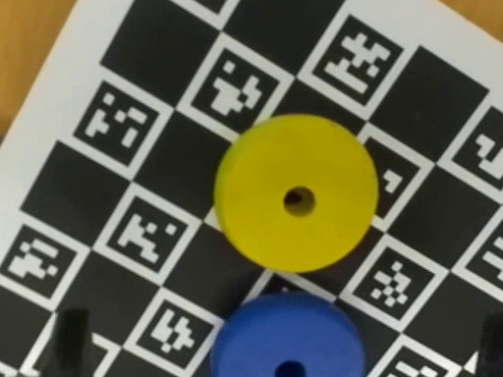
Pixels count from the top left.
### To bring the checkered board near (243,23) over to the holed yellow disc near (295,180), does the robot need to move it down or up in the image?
Down.

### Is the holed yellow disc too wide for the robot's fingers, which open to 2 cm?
Yes.

